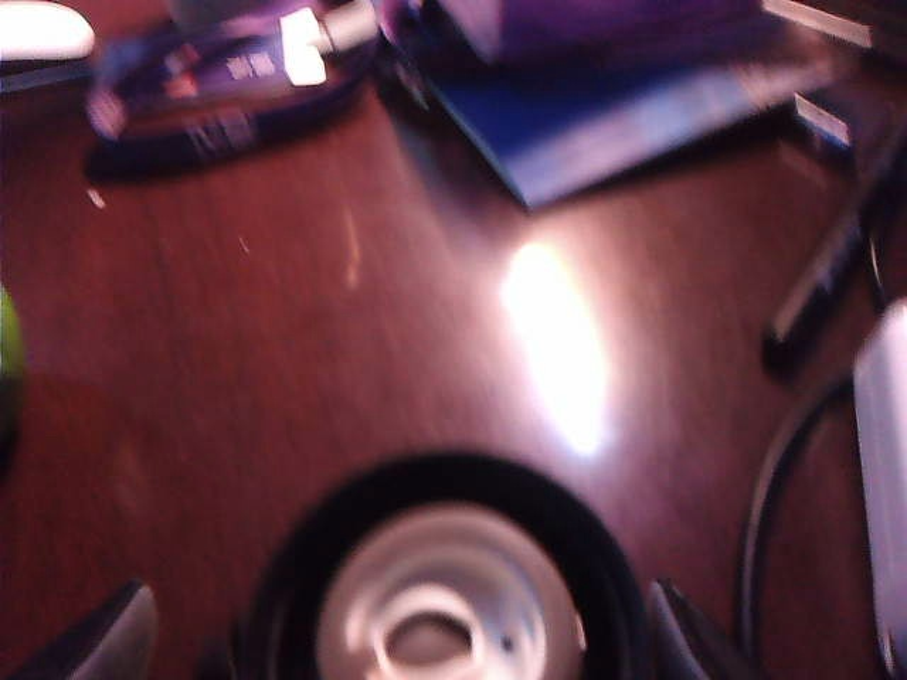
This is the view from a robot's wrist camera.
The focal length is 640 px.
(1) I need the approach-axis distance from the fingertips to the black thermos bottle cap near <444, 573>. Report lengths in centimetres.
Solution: 0.8
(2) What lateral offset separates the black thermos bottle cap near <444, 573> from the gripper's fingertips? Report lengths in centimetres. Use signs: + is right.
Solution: +0.6
